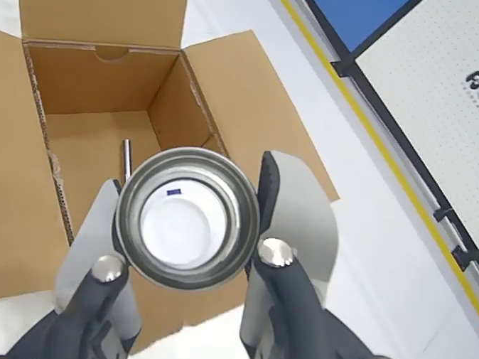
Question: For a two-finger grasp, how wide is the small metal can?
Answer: 0.041 metres

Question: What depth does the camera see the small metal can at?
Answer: 0.098 metres

